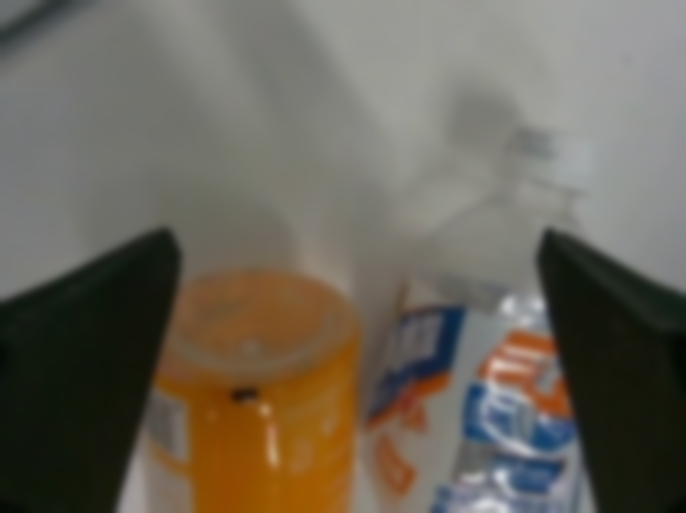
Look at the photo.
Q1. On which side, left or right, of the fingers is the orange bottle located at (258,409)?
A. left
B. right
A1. A

